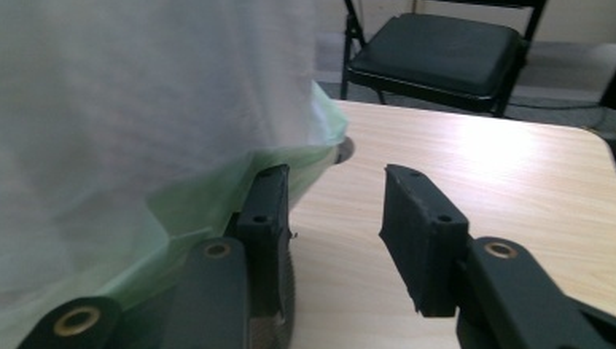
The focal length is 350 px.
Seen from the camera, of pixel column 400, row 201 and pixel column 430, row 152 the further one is pixel column 430, row 152.
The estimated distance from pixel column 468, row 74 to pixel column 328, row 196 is 69 cm.
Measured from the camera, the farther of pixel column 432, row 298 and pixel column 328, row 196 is pixel column 328, row 196.
